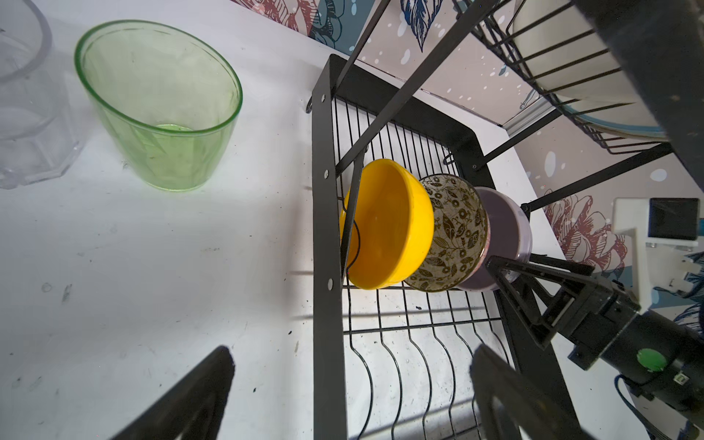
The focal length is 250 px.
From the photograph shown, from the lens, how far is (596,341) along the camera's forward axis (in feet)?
0.64

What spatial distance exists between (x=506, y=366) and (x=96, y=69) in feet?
0.80

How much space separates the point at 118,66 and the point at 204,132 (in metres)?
0.07

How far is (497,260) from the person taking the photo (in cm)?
24.8

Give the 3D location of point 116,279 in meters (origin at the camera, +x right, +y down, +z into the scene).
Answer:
(-0.164, 0.043, 0.173)

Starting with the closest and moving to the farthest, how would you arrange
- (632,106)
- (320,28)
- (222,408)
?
1. (222,408)
2. (632,106)
3. (320,28)

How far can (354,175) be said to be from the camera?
0.20m

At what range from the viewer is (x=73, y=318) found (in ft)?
0.51

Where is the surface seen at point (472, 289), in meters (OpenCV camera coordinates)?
(0.132, 0.076, 0.268)

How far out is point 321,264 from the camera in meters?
0.21

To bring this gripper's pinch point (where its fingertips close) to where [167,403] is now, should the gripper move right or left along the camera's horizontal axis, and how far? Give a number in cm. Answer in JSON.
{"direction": "left", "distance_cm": 4.9}

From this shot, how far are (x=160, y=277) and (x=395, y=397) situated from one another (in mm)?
229

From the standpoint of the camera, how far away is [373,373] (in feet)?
0.79

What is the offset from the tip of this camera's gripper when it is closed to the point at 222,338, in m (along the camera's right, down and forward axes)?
(-0.098, 0.039, 0.097)

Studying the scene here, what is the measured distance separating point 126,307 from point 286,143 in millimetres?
202

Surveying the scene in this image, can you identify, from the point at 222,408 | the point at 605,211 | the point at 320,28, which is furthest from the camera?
the point at 605,211

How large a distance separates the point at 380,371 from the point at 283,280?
12.7 centimetres

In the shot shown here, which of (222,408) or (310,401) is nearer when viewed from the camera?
(222,408)

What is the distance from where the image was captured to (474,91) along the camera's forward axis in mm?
632

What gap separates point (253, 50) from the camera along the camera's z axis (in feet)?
1.07

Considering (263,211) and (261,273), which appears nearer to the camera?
(261,273)

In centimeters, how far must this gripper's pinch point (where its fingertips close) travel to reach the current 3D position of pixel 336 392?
8.5

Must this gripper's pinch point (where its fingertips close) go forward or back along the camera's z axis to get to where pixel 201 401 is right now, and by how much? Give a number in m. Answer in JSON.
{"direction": "back", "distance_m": 0.018}

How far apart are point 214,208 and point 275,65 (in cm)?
21.9

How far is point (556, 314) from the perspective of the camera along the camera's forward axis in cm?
20.9

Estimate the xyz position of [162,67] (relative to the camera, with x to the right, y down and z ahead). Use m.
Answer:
(-0.138, -0.101, 0.182)

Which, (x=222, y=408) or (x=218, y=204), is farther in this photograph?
(x=218, y=204)
